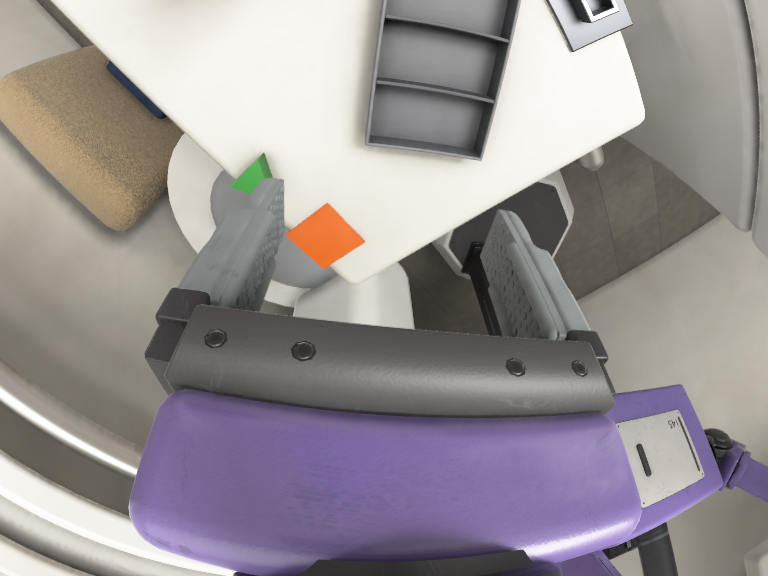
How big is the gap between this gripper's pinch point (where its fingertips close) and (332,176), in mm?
174

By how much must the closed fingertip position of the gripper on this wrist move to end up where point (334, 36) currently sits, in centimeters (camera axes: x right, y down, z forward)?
(-4.1, -16.5, 6.3)

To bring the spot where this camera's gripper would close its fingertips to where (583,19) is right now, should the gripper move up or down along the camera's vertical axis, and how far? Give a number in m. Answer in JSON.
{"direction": "up", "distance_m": 0.192}

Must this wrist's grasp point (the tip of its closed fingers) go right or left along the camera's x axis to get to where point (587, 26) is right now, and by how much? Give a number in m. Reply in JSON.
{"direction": "right", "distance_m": 0.172}

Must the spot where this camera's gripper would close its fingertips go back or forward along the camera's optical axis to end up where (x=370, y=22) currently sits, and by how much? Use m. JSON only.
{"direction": "forward", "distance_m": 0.057}

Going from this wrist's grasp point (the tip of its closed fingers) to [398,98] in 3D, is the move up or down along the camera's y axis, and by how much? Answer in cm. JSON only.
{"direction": "up", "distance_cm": 12.5}

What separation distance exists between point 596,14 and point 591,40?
1.17 inches

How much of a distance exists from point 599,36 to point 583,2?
4.3 centimetres

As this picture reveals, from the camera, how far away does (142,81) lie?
21.3 centimetres

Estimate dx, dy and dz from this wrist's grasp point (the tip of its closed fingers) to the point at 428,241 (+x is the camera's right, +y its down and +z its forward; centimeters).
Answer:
(4.5, -1.8, 20.7)

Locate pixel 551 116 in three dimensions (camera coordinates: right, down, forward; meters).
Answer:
(0.154, -0.158, 0.259)

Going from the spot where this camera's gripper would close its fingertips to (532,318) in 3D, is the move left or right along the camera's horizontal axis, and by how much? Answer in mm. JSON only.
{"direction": "right", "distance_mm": 48}

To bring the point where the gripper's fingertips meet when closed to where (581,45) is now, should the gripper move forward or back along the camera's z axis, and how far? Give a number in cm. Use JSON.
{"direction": "forward", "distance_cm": 5.6}

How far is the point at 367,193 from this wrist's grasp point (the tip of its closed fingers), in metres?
0.175

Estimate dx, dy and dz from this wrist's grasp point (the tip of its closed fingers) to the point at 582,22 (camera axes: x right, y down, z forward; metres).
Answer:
(0.166, -0.194, 0.041)

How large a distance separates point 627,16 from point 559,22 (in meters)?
0.077

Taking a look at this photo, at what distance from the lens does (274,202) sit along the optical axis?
4.97 inches

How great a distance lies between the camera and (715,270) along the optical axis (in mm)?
1133

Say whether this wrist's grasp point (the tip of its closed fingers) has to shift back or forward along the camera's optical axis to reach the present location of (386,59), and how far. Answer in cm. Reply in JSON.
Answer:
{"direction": "forward", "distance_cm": 7.6}

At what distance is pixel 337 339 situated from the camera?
0.214 ft
